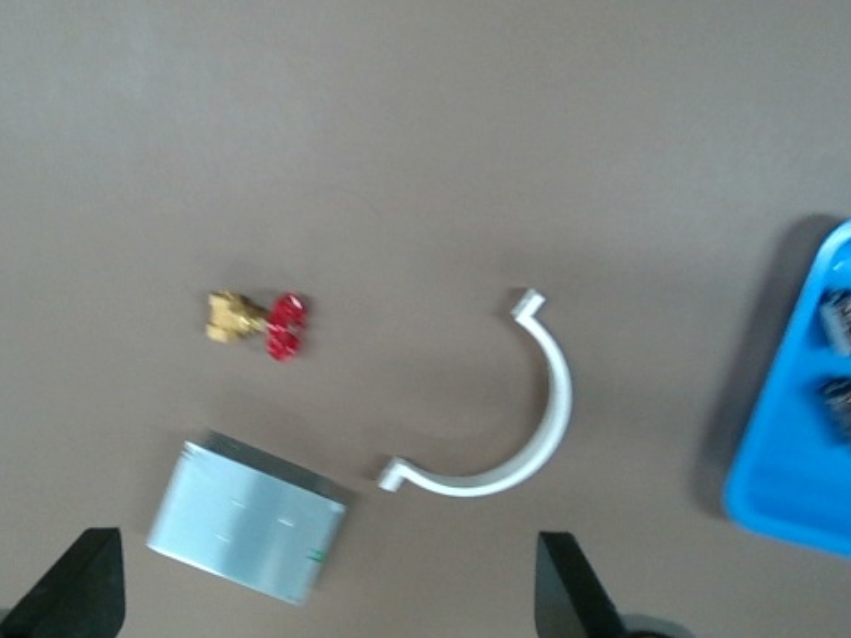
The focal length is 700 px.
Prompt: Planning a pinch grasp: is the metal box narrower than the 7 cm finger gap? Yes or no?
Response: No

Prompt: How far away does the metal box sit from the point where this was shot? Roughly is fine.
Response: About 55 cm

